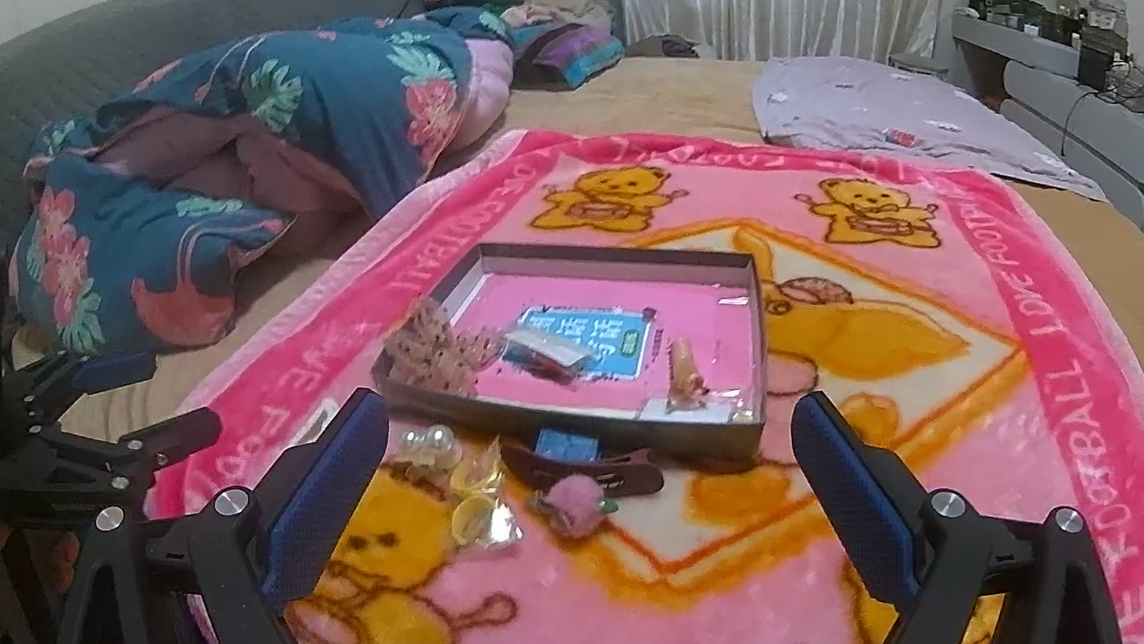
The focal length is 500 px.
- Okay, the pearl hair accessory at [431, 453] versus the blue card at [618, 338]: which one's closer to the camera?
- The pearl hair accessory
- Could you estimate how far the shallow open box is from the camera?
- Approximately 49.2 cm
